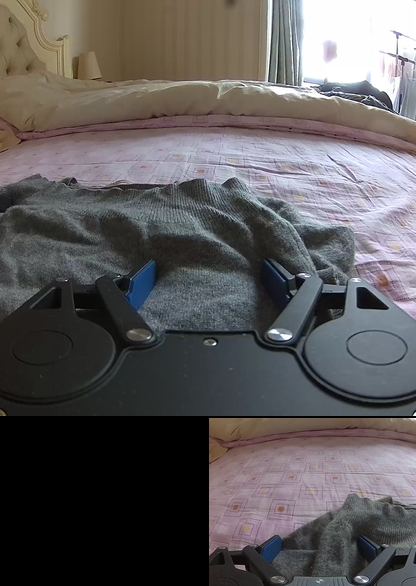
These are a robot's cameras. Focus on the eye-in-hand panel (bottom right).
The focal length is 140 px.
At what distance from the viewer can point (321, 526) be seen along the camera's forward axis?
0.152 m

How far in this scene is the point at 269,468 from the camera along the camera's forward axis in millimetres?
288

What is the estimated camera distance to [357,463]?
0.923 ft

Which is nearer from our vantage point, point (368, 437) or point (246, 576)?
point (246, 576)

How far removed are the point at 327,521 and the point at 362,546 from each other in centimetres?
5.0

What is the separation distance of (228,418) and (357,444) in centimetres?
51.5

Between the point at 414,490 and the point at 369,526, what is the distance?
0.138 m

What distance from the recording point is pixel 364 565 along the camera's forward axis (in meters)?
0.110

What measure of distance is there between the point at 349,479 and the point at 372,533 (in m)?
0.121

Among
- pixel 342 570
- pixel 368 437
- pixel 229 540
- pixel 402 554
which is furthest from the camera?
pixel 368 437

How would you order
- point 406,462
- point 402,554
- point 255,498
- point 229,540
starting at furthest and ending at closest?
point 406,462
point 255,498
point 229,540
point 402,554

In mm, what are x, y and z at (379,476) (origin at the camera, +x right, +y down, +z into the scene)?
(124, -48, 240)

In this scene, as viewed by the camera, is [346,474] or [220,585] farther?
[346,474]

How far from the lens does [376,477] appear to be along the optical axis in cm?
23.8

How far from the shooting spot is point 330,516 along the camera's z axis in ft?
0.524

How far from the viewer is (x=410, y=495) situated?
0.193 m

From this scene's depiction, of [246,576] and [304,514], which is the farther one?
[304,514]

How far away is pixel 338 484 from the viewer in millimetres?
228

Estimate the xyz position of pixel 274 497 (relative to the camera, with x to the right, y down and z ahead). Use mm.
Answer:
(-58, -8, 212)

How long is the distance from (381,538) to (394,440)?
1.433ft

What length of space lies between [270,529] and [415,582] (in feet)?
0.509

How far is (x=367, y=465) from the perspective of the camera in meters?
0.272

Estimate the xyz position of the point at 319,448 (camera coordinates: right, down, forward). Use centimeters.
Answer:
(1.7, -14.1, 35.6)
